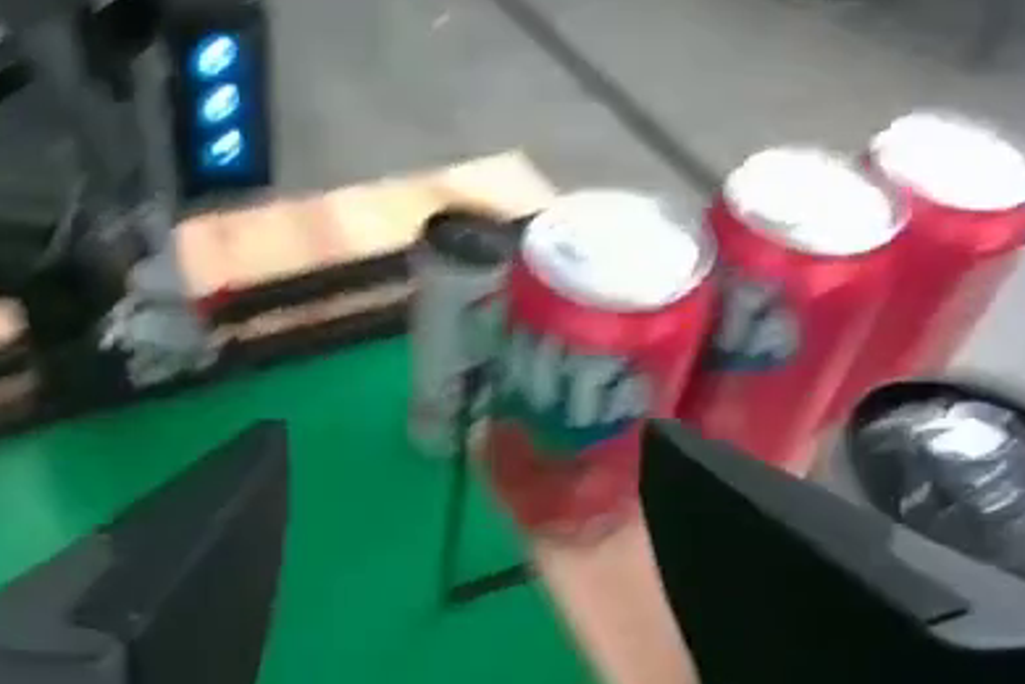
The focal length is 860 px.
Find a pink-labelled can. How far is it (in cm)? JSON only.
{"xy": [608, 298], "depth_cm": 24.5}
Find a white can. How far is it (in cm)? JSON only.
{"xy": [469, 243], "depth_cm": 44.8}
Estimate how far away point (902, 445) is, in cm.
16.8
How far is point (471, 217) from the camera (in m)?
0.463
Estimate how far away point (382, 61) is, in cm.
267.4
